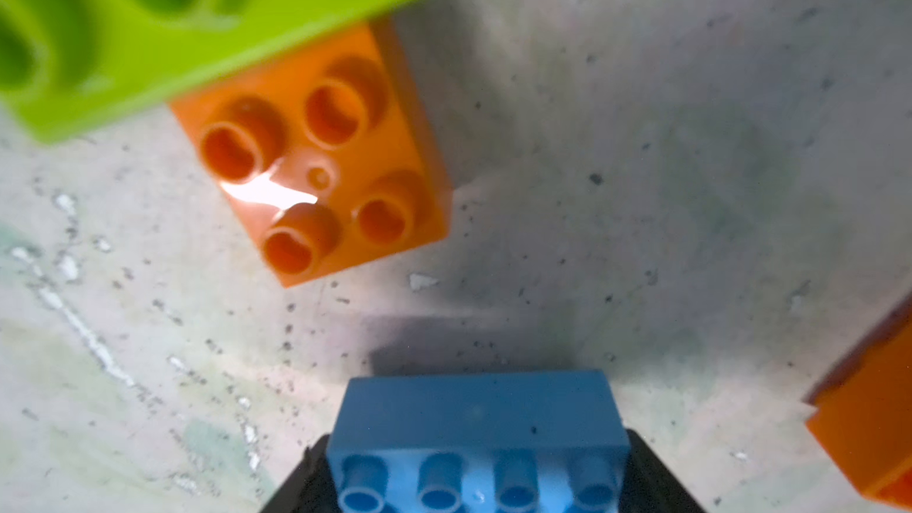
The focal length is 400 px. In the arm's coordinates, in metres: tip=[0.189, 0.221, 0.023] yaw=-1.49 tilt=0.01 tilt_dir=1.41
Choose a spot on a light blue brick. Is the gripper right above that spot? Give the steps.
Light blue brick: pixel (478, 407)
Where the gripper would land: (470, 447)
Error right in the picture ≈ 0.001 m
Error up in the picture ≈ 0.012 m
Picture right, in the arm's axes = (cos(yaw), sin(yaw)) = (cos(-1.49), sin(-1.49)) = (0.081, -0.997)
Picture up, in the arm's axes = (-sin(yaw), cos(yaw)) = (0.997, 0.081)
Move = error right × picture right + error up × picture up = 0.001 × (0.081, -0.997) + 0.012 × (0.997, 0.081) = (0.012, 0.000) m
Goal = tip + move = (0.189, 0.221) + (0.012, 0.000) = (0.201, 0.221) m
Length of the move = √(0.012² + 0.000²) = 0.012 m
Lined up (within 0.02 m)? 0.012 < 0.02, so yes
